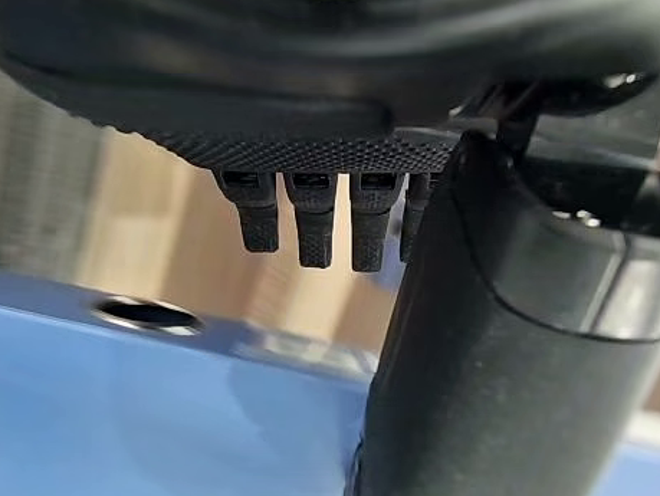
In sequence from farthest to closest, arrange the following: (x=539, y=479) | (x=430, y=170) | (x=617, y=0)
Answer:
(x=430, y=170)
(x=539, y=479)
(x=617, y=0)

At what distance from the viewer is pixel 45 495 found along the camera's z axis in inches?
4.48

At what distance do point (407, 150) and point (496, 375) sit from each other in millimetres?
46

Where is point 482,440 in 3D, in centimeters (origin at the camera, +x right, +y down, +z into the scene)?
(2.4, 3.1, 6.8)

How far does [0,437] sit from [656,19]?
15.0 cm

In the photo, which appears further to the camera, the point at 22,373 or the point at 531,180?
the point at 22,373

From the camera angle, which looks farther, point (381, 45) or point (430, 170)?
point (430, 170)

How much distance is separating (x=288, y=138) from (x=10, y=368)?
9.2cm

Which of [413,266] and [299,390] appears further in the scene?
[299,390]

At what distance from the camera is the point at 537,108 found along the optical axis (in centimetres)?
5.5

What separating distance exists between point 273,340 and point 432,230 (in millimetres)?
66

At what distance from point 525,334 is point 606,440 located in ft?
0.077

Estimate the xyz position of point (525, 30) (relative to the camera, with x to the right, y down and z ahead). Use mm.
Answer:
(21, -23, 46)

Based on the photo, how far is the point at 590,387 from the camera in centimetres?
6.0

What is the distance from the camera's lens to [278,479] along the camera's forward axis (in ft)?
0.378

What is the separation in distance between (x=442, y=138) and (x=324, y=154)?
0.078 feet

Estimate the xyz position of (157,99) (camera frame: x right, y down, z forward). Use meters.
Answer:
(-0.023, -0.019, 0.059)

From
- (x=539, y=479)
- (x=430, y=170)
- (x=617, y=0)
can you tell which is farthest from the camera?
(x=430, y=170)

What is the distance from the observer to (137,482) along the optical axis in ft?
0.377

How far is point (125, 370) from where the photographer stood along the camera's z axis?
0.109 meters

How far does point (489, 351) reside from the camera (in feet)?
0.202

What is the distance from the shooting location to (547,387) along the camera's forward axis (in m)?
0.062

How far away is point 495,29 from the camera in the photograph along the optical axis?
4.6cm
